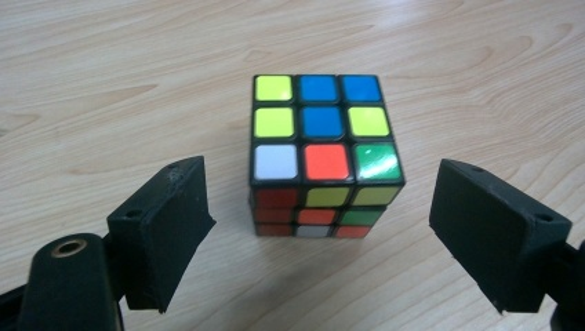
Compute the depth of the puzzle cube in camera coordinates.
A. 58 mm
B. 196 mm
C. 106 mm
C

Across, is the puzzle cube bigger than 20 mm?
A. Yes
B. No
A

